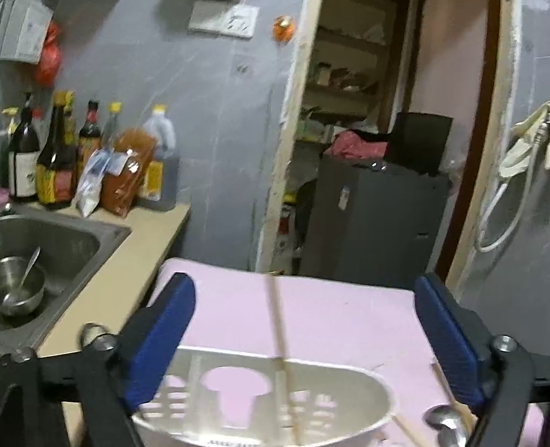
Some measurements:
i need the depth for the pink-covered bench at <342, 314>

46.6 centimeters

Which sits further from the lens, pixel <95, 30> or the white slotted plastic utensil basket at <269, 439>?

pixel <95, 30>

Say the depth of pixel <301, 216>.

190.9 centimeters

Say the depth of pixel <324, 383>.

19.9 centimeters

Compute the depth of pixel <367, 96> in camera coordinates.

200.7 centimeters

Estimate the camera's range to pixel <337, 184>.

144.3 centimeters

